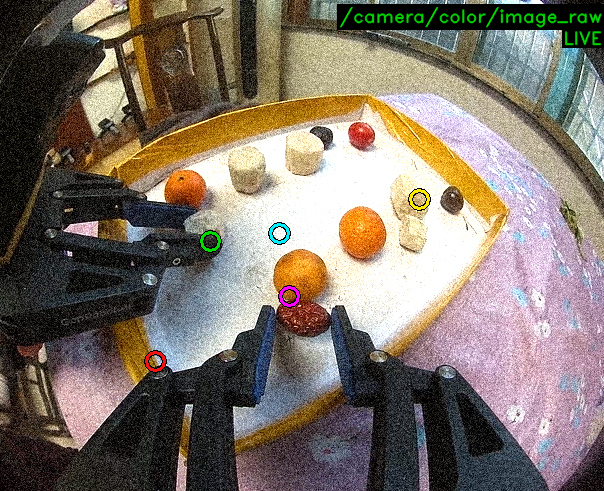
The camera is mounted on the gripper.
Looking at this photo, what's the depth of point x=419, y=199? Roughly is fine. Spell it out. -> seventeen centimetres
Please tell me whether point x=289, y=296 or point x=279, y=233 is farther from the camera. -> point x=279, y=233
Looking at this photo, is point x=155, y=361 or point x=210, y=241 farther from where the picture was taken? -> point x=210, y=241
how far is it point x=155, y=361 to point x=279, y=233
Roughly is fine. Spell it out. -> twelve centimetres
